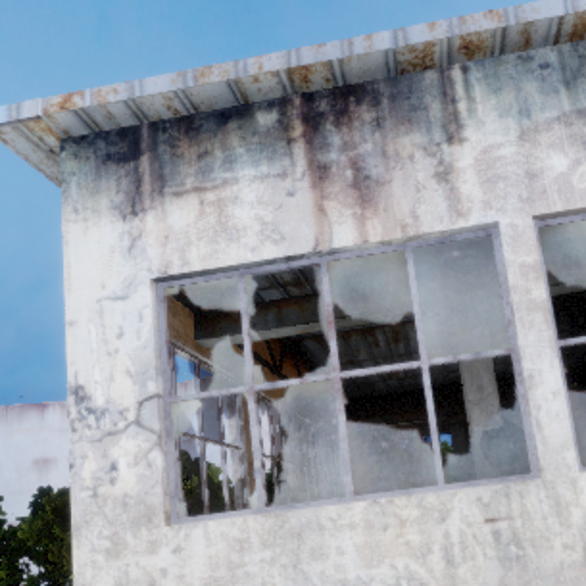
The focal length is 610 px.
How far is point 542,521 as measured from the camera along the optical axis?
5222mm

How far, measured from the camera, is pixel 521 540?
5.21 metres

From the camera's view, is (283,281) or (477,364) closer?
(477,364)

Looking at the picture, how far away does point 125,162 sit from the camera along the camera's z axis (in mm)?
7597

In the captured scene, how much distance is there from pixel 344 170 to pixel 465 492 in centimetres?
364

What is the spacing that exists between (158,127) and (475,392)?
17.4ft

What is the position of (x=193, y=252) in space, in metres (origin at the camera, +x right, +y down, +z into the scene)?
(-1.04, -0.38, 7.02)

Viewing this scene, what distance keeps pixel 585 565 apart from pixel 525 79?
503cm

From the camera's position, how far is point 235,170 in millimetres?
7234

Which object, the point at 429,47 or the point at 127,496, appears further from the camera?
the point at 429,47

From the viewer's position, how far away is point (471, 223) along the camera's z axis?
637cm

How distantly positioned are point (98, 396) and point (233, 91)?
3589 mm

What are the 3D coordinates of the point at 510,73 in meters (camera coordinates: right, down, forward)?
(2.36, -2.30, 6.83)

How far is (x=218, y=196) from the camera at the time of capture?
7175mm

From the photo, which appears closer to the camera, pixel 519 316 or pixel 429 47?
pixel 519 316

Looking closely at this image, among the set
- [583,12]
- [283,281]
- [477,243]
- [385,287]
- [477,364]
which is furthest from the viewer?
[283,281]

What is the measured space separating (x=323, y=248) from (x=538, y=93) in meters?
2.81

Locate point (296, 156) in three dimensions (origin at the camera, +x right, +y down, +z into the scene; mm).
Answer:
(84, -1432, 7107)

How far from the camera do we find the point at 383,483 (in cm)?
2957

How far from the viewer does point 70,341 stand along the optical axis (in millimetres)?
7022

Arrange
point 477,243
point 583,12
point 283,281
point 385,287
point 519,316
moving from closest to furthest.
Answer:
1. point 519,316
2. point 583,12
3. point 385,287
4. point 477,243
5. point 283,281

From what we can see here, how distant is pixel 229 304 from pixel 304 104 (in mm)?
5401

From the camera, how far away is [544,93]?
6656 millimetres
